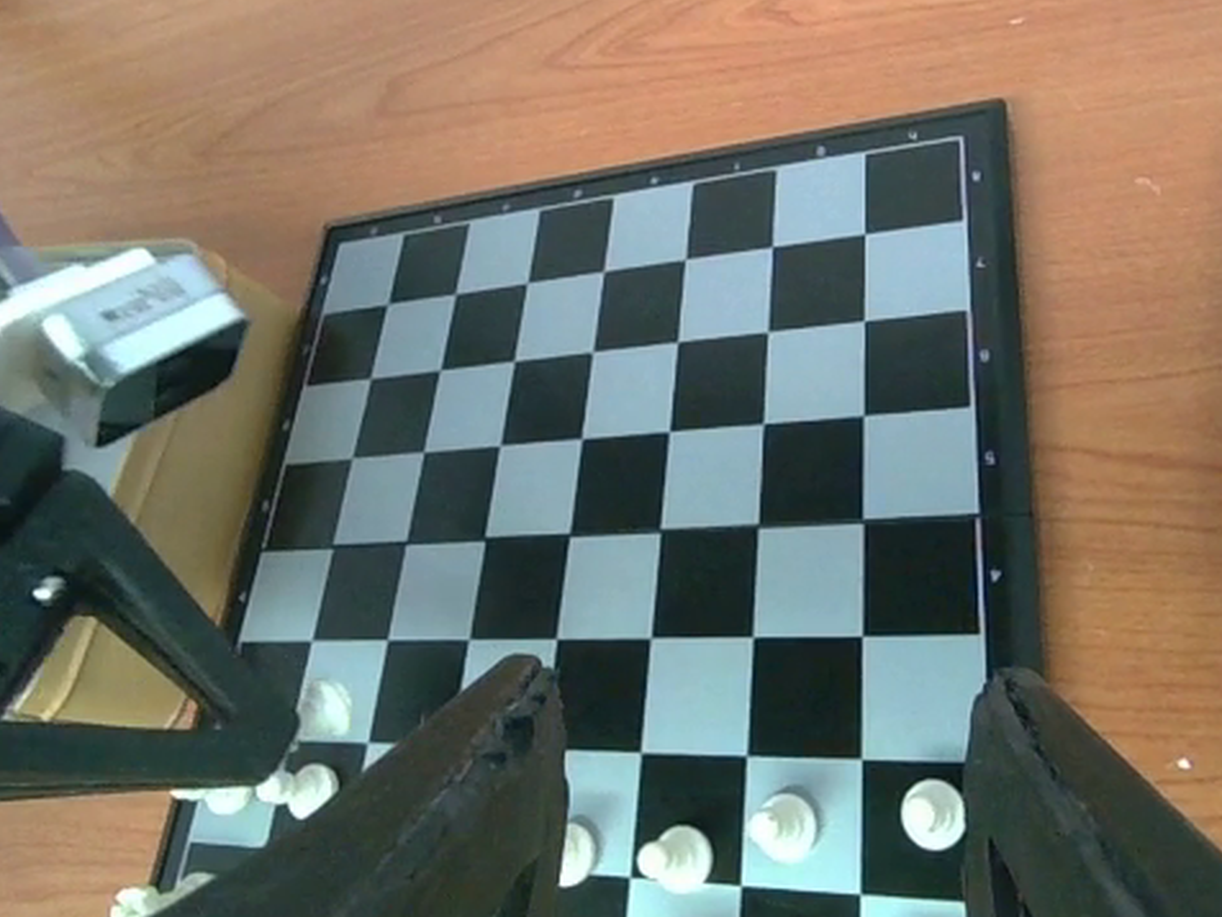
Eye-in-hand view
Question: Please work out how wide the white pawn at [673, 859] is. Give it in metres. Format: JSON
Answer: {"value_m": 0.016}

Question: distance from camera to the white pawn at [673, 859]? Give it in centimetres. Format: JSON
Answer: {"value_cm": 25.8}

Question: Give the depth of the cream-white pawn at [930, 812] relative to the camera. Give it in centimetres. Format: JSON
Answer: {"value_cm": 24.0}

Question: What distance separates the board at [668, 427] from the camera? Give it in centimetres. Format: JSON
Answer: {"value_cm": 32.2}

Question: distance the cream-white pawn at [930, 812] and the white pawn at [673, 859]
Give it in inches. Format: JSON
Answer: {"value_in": 2.7}

